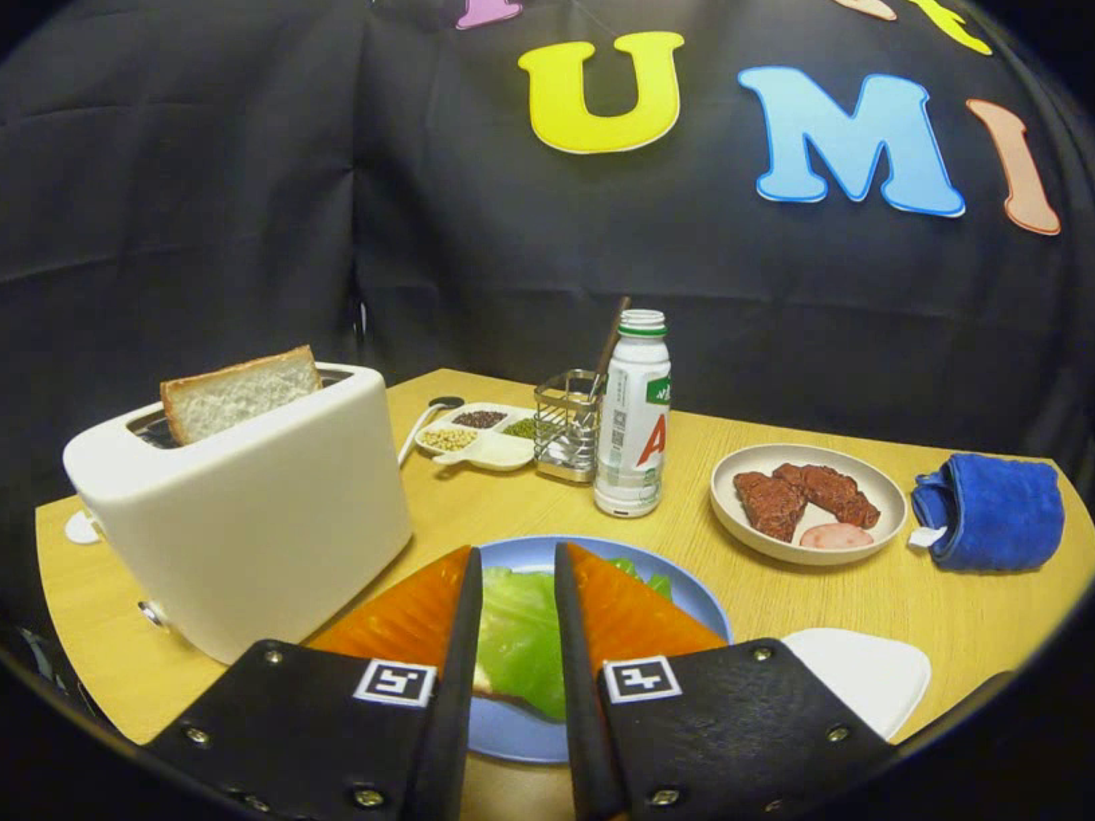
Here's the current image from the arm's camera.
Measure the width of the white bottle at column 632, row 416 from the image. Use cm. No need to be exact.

5cm.

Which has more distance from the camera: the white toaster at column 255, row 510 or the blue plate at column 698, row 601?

The blue plate.

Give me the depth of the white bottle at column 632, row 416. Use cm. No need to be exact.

33cm.

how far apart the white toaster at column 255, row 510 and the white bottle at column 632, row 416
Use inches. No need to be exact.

11in.

